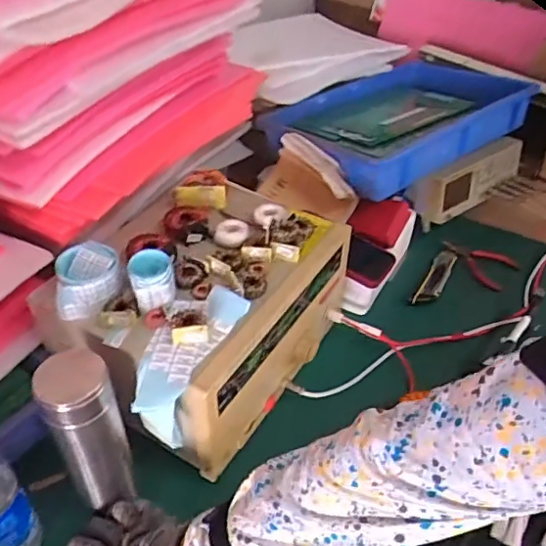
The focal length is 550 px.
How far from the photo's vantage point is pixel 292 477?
0.398 m

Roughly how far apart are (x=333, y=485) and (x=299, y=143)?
1.868 feet

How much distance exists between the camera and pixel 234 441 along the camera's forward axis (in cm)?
61.1

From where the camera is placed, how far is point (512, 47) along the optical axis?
1126mm

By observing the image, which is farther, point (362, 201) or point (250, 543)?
point (362, 201)

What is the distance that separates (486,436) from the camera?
0.307 m

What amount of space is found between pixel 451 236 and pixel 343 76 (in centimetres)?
36.1

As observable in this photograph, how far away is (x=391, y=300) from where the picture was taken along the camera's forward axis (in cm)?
81.0

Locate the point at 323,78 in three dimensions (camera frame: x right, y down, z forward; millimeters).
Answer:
(90, -348, 996)

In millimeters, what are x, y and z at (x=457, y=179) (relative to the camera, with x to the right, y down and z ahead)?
(288, -146, 868)

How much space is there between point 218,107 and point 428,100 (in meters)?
0.380

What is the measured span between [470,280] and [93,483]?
60.9 centimetres

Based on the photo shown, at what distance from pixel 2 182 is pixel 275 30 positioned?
0.655 metres

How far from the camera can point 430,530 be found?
1.152 ft

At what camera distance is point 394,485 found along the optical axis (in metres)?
0.345

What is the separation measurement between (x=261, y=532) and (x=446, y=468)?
15.5 cm

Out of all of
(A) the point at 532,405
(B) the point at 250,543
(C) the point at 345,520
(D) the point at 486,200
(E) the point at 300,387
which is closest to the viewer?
(A) the point at 532,405

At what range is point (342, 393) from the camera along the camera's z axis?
69.1 cm

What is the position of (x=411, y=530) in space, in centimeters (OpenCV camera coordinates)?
(8.9, 16.5, 35.4)

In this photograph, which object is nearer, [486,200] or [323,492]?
[323,492]

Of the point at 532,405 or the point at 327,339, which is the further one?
the point at 327,339

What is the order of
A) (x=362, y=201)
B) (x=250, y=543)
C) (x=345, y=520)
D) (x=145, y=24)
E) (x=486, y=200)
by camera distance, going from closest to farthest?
1. (x=345, y=520)
2. (x=250, y=543)
3. (x=145, y=24)
4. (x=362, y=201)
5. (x=486, y=200)

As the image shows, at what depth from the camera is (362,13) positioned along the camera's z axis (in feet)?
4.895
